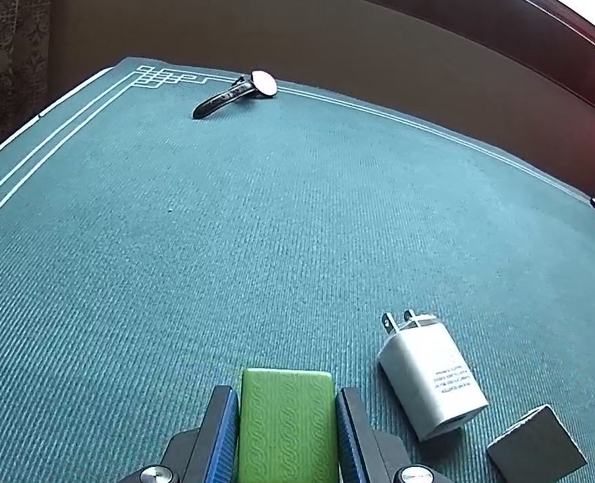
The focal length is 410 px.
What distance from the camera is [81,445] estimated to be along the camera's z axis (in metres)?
0.11

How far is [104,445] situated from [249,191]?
17.2 centimetres

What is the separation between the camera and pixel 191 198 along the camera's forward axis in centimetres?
23.2

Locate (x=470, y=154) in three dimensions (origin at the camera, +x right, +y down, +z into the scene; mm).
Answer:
(196, -102, 436)

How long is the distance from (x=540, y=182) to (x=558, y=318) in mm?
293

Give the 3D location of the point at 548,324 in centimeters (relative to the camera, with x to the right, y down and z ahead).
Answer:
(16.3, 4.9, 22.8)

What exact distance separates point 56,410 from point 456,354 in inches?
6.13

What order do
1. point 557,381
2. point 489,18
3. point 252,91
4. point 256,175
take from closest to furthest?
point 557,381 → point 256,175 → point 252,91 → point 489,18

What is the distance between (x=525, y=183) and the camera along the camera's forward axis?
0.43 m

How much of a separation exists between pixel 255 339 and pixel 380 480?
98 millimetres

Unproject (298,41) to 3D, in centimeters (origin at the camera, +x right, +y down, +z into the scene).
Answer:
(0.4, -30.8, 58.1)

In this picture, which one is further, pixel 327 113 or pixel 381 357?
pixel 327 113

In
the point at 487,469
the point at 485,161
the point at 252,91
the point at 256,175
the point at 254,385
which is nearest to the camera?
the point at 254,385

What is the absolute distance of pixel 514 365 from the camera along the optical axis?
191 mm

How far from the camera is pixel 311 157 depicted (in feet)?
1.02

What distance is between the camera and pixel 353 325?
18.5 cm

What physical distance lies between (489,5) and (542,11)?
0.10 metres

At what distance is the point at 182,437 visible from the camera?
0.09 meters

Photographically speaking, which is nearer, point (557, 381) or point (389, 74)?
point (557, 381)

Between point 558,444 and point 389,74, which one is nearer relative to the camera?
point 558,444

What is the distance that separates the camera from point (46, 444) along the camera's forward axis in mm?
106

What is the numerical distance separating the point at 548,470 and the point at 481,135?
0.63 m

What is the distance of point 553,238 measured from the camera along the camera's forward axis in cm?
33.3
